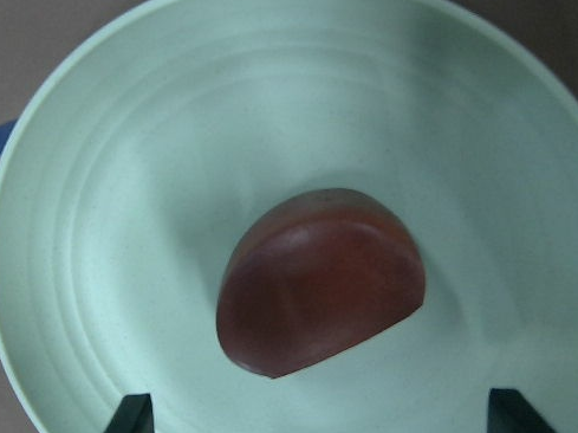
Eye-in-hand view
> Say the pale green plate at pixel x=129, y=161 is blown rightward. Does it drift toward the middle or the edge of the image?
the middle
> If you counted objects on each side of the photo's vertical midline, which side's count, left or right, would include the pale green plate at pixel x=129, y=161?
left
